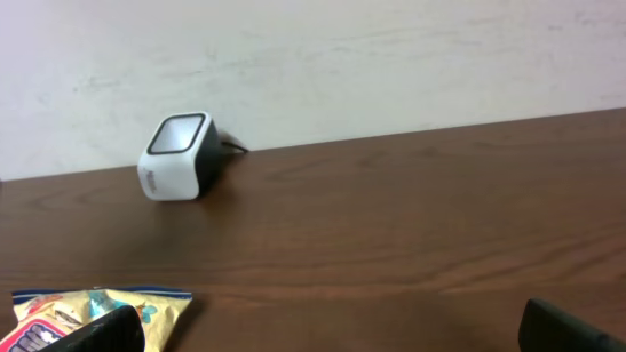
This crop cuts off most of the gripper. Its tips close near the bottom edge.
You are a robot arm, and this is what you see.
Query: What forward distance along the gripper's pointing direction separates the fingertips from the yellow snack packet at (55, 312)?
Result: about 149mm
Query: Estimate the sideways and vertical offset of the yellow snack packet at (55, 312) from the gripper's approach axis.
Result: left: 209mm, down: 123mm
